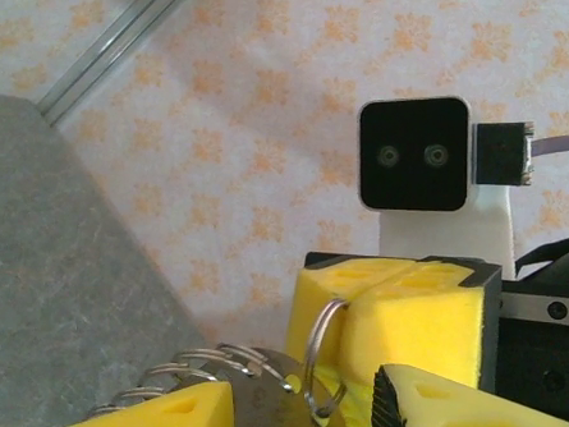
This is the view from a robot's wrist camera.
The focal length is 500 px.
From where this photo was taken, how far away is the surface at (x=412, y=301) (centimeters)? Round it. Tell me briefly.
Seen from the camera, the surface at (x=412, y=301) lies at a depth of 11cm.
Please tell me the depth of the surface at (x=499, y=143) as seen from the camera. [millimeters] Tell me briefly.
The distance from the camera to the surface at (x=499, y=143) is 177mm.
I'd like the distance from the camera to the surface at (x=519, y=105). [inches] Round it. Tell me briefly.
The surface at (x=519, y=105) is at a depth of 24in.
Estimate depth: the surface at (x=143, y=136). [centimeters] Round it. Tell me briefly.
From the lens, the surface at (x=143, y=136) is about 74cm away.
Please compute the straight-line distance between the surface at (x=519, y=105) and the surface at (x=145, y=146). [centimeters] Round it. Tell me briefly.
The vector from the surface at (x=519, y=105) to the surface at (x=145, y=146) has a length of 51cm.
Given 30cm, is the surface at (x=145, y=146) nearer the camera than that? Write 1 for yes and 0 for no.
0
